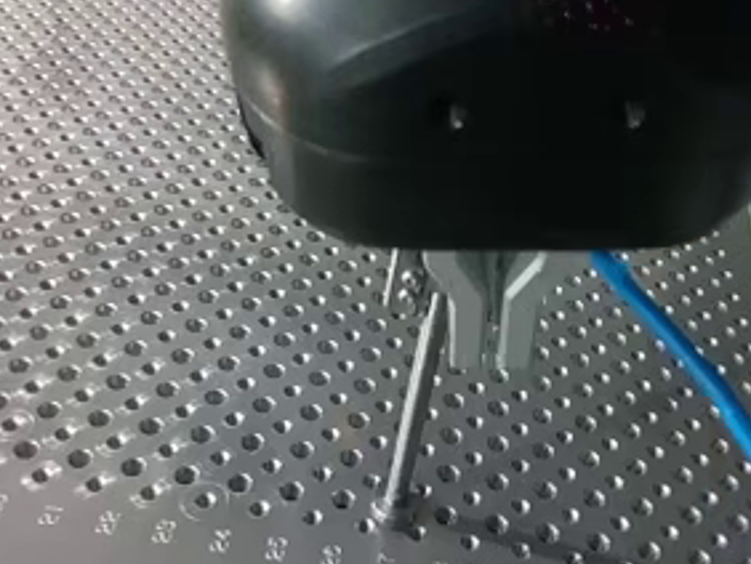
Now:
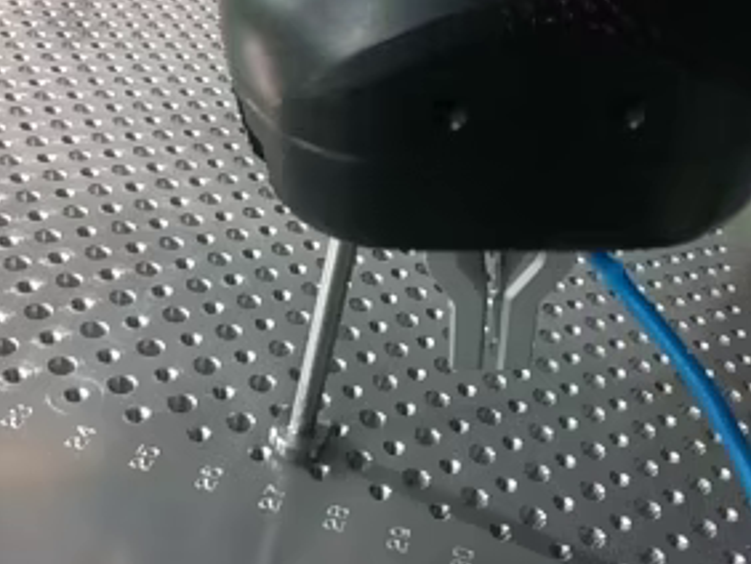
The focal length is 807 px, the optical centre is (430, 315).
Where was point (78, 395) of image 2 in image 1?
[207, 500]
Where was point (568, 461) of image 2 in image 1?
[617, 482]
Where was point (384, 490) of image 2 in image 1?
[473, 541]
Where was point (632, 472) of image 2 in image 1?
[671, 481]
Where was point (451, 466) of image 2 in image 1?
[522, 507]
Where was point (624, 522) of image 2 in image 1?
[672, 531]
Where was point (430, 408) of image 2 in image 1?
[493, 453]
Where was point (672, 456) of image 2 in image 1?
[701, 459]
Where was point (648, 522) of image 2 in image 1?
[691, 527]
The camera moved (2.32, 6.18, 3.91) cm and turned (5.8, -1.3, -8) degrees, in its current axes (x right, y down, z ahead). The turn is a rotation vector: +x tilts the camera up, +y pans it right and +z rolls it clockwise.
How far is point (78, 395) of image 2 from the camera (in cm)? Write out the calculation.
In image 1: (207, 500)
Lens distortion: small
Corrected for the turn = (207, 500) rotated by (-5.8, 1.3, 8) degrees = (191, 554)
Shift in y = 554 − 395 = 159 px
Pixels from centre = 554 − 315 = 239 px
Depth = (focal length × move down − pixels from centre × move ahead) ÷ shift = (807 × 6.18 − 239 × 3.91) ÷ 159 = (4987.26 − 934.49) ÷ 159 = 4052.77 ÷ 159 = 25.5 cm
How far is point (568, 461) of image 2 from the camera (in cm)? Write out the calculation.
In image 1: (617, 482)
Lens distortion: small
Corrected for the turn = (617, 482) rotated by (-5.8, 1.3, 8) degrees = (610, 597)
Shift in y = 597 − 461 = 136 px
Pixels from centre = 597 − 315 = 282 px
Depth = (focal length × move down − pixels from centre × move ahead) ÷ shift = (807 × 6.18 − 282 × 3.91) ÷ 136 = (4987.26 − 1102.62) ÷ 136 = 3884.64 ÷ 136 = 28.6 cm
